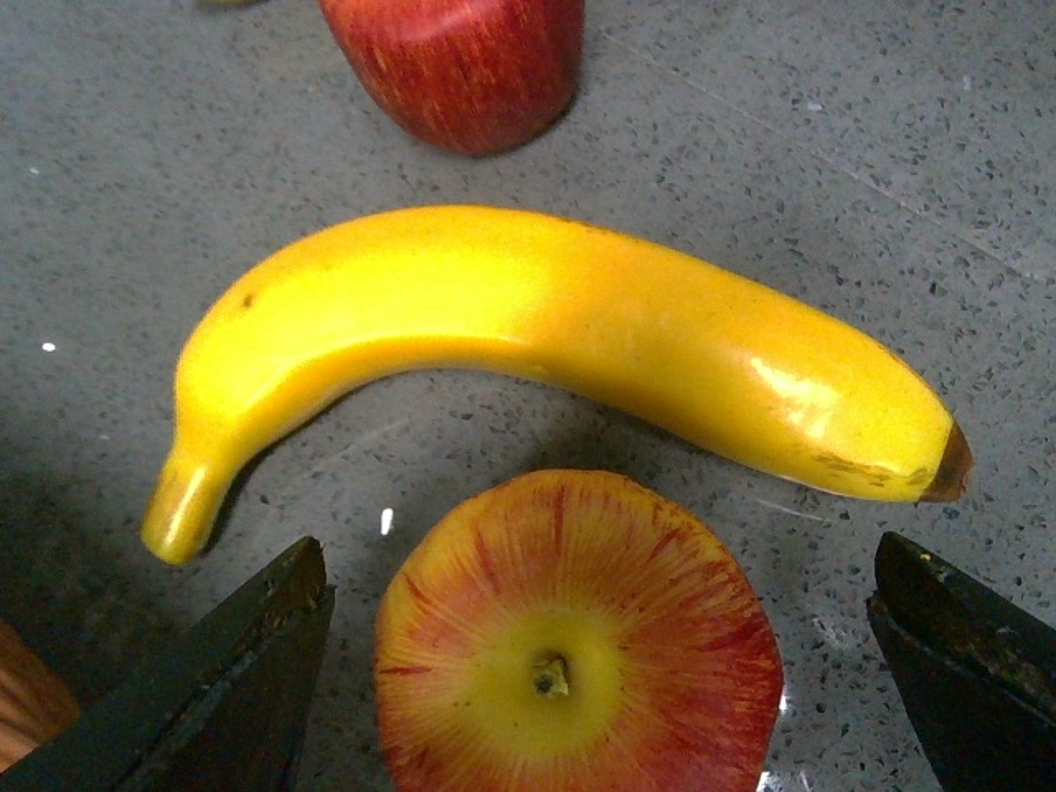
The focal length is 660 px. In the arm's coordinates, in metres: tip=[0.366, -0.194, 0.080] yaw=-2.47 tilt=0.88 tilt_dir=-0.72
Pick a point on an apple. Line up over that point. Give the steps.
Apple: pixel (578, 637)
Going straight down, the gripper lands at: (584, 544)
Offset right in the picture: about -0.001 m
Offset up in the picture: about -0.014 m
Picture right, in the arm's axes = (cos(yaw), sin(yaw)) = (cos(-2.47), sin(-2.47)) = (-0.783, -0.622)
Picture up, in the arm's axes = (-sin(yaw), cos(yaw)) = (0.622, -0.783)
Move = offset right * picture right + offset up * picture up = -0.001 * (-0.783, -0.622) + (-0.014) * (0.622, -0.783) = (-0.008, 0.012) m
Target = tip + move = (0.366, -0.194) + (-0.008, 0.012) = (0.358, -0.182) m
Distance to move = sqrt((-0.008)^2 + 0.012^2) = 0.014 m
Lined up before moving (within 0.02 m)? 0.014 < 0.02, so yes
